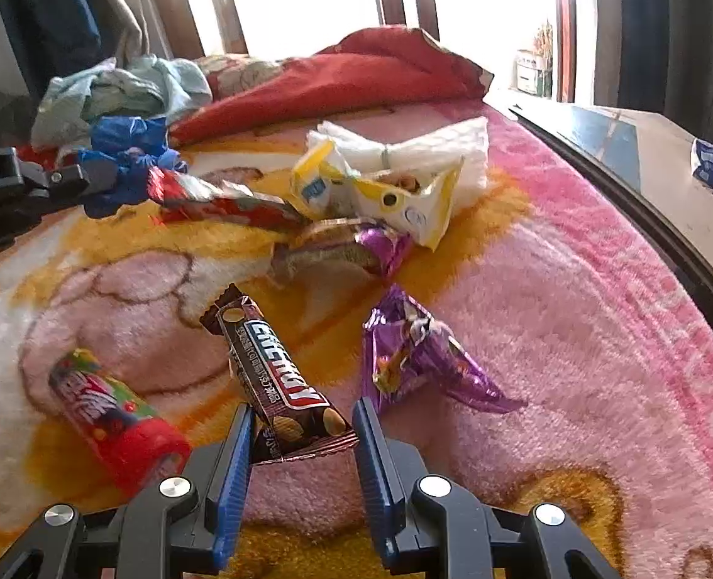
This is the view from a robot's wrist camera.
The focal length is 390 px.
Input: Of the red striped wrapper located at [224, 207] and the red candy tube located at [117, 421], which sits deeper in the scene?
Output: the red striped wrapper
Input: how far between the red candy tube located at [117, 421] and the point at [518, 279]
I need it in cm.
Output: 20.9 cm
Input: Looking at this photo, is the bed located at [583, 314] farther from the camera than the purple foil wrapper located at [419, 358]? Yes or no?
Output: yes
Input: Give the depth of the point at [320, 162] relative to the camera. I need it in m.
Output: 0.251 m
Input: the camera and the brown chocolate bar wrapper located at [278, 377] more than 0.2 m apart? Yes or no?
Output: no
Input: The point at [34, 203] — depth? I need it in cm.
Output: 13.2 cm
